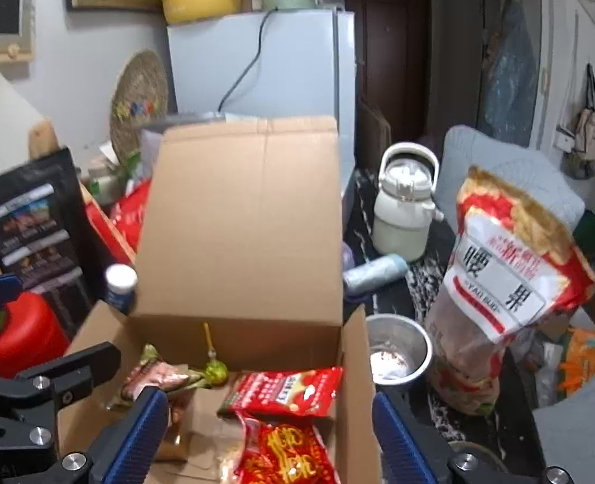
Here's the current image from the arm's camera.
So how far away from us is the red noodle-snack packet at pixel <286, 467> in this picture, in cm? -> 22.6
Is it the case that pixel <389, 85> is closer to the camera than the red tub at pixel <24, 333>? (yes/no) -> No
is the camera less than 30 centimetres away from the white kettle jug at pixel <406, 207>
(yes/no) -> No
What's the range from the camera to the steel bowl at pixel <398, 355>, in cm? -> 38.9
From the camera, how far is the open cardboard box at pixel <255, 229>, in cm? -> 36.6
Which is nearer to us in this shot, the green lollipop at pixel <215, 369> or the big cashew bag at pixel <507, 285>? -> big cashew bag
